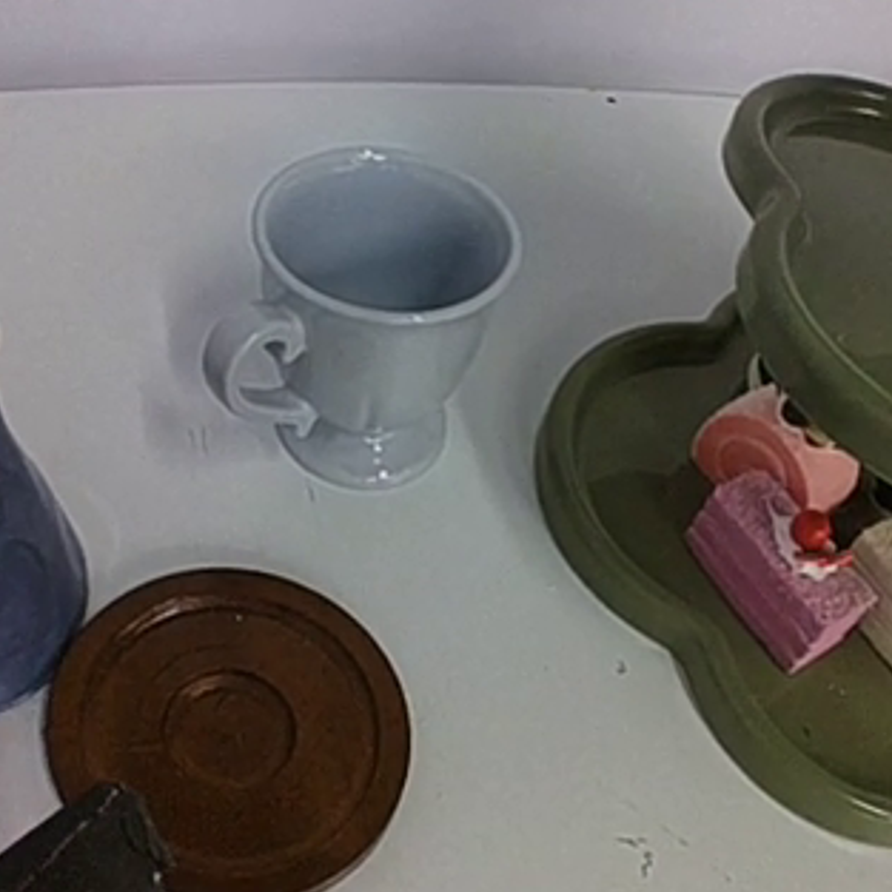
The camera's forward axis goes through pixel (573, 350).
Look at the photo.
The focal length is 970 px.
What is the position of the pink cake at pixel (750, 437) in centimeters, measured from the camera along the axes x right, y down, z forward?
(6.7, 3.2, 36.2)
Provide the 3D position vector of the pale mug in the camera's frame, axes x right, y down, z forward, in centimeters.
(-6.7, -3.6, 34.1)
